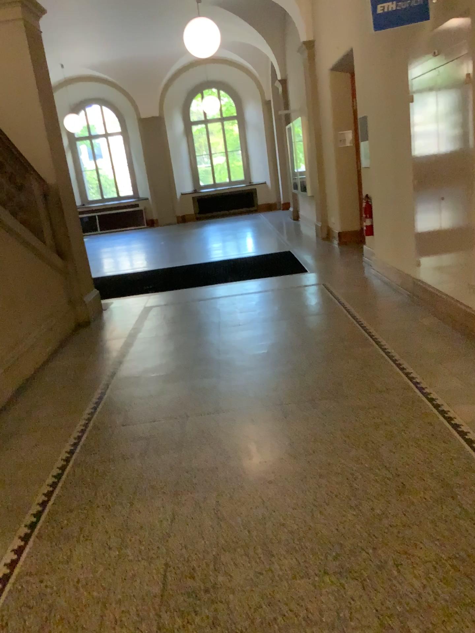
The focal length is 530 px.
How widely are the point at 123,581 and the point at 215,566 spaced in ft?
1.14

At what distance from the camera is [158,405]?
3453 mm

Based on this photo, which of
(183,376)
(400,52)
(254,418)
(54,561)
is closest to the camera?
(54,561)

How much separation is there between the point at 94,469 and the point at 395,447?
5.10 feet

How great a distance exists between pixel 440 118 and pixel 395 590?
10.7 feet

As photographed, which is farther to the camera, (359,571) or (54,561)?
(54,561)

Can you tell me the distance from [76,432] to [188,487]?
3.37 ft

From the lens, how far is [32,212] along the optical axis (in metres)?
4.82

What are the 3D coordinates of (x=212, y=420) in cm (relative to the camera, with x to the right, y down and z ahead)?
(-14, 66, 316)

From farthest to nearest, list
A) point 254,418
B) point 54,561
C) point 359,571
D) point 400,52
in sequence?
point 400,52
point 254,418
point 54,561
point 359,571

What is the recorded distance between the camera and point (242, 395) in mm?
3445

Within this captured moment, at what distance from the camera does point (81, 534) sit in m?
2.28

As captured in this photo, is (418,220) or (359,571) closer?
(359,571)

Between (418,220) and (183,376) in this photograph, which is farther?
(418,220)

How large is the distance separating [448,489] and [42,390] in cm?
292

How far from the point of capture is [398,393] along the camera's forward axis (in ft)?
10.4

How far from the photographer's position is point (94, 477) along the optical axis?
2.70m

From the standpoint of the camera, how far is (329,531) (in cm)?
209

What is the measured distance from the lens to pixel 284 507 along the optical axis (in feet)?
7.50

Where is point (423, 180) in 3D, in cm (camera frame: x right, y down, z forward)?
(149, -103, 422)

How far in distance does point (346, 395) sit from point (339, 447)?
608 millimetres

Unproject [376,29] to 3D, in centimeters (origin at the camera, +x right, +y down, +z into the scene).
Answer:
(103, -207, 390)

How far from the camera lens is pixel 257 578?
74.8 inches
